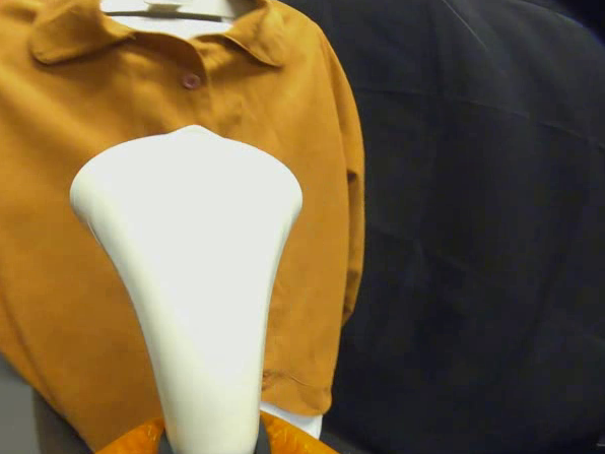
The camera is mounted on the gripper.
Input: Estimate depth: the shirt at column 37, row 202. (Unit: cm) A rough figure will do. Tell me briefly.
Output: The shirt at column 37, row 202 has a depth from the camera of 15 cm.
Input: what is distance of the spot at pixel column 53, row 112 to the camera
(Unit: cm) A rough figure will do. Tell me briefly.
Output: Measured from the camera, the spot at pixel column 53, row 112 is 15 cm away.
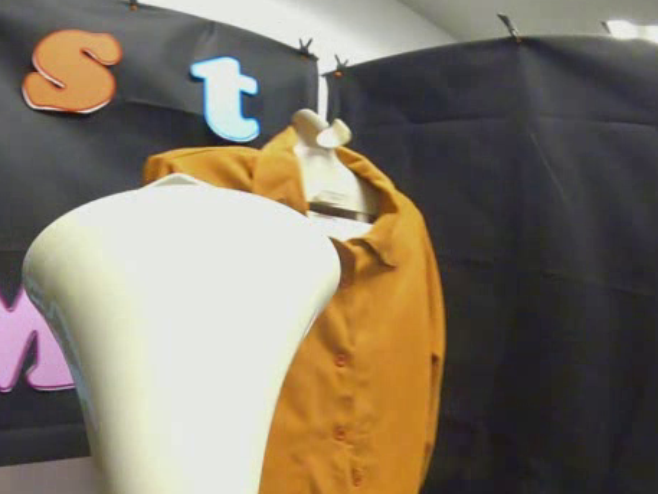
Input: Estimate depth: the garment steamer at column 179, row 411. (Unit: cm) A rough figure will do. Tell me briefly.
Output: The garment steamer at column 179, row 411 has a depth from the camera of 9 cm.
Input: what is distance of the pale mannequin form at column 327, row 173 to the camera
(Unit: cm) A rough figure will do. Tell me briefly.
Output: Measured from the camera, the pale mannequin form at column 327, row 173 is 56 cm away.
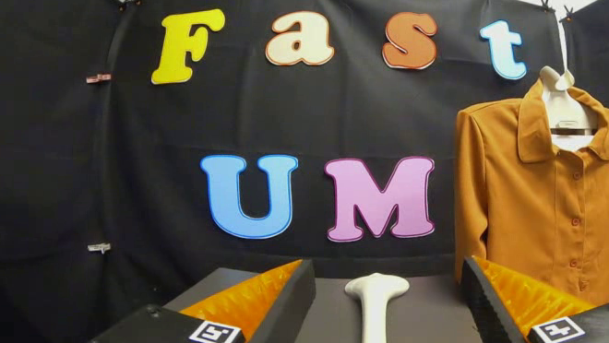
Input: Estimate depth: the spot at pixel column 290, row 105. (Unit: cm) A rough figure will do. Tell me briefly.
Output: The spot at pixel column 290, row 105 has a depth from the camera of 96 cm.
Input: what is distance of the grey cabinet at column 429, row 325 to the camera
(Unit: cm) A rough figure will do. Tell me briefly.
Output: Measured from the camera, the grey cabinet at column 429, row 325 is 38 cm away.
